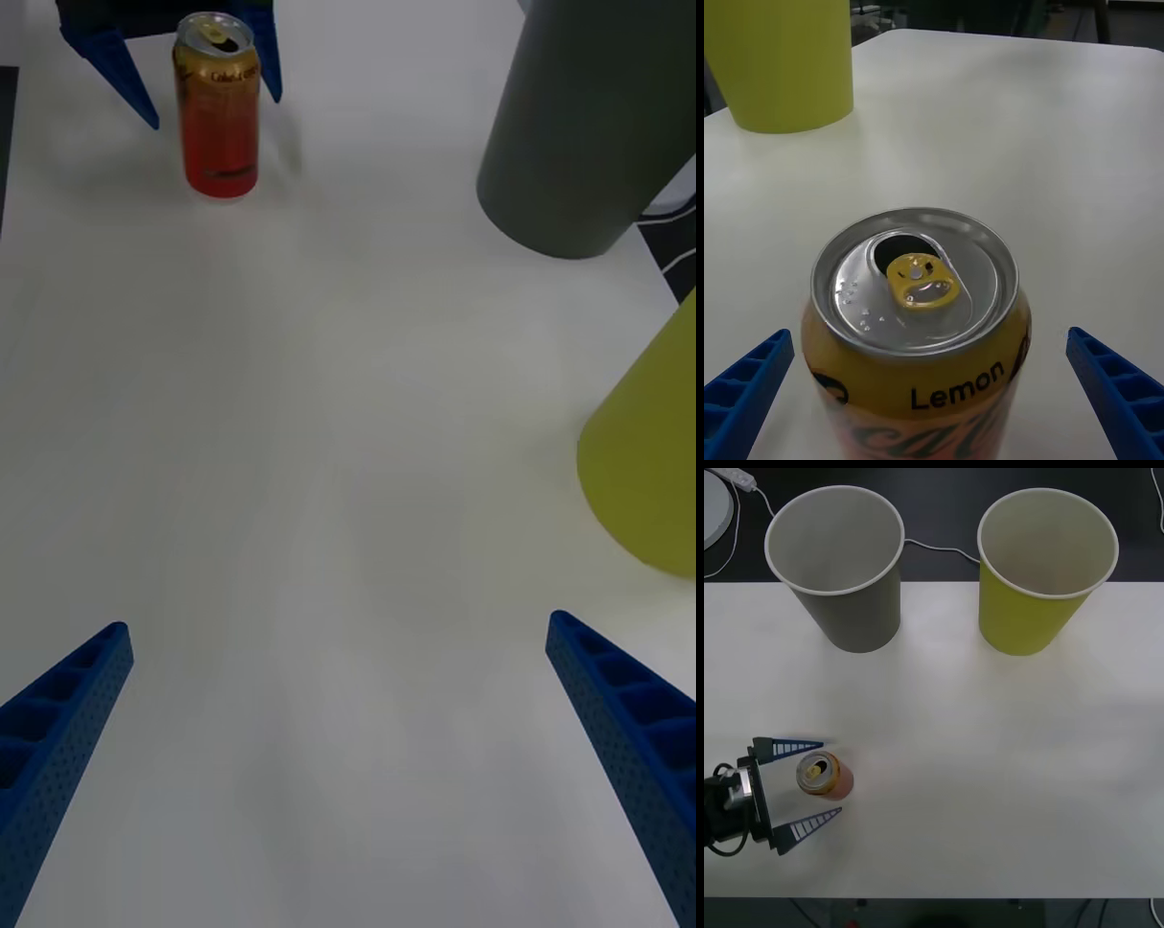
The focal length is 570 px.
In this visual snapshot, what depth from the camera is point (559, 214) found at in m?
0.509

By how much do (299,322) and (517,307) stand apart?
20.3 cm

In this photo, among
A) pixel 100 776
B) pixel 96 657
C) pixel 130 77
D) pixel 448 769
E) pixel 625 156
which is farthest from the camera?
pixel 625 156

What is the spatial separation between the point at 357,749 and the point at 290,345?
28.1cm

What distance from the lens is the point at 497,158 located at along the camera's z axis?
0.519 meters

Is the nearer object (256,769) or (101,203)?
(256,769)

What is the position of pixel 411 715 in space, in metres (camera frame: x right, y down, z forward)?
(0.040, 0.145, 0.332)

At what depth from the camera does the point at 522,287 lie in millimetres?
521

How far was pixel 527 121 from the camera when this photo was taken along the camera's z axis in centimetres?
46.6

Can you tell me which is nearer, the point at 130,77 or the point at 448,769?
the point at 448,769

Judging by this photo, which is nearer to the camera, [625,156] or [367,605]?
[367,605]

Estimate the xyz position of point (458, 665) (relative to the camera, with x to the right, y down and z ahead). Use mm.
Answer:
(72, 122, 353)

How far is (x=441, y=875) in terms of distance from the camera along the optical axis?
0.979 ft

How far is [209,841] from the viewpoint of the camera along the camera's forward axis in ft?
0.916

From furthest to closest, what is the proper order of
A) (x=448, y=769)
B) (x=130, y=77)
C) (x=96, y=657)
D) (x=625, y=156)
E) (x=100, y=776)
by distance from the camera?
(x=625, y=156)
(x=130, y=77)
(x=448, y=769)
(x=100, y=776)
(x=96, y=657)

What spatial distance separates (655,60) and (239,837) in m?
0.547

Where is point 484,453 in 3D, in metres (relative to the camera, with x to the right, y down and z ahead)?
(0.107, -0.012, 0.430)

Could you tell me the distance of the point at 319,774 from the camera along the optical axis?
0.306 metres

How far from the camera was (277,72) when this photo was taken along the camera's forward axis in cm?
43.9

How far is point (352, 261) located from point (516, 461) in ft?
0.717

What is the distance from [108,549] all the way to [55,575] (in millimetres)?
31

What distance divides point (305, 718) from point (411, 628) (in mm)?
84

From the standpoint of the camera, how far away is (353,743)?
12.49 inches
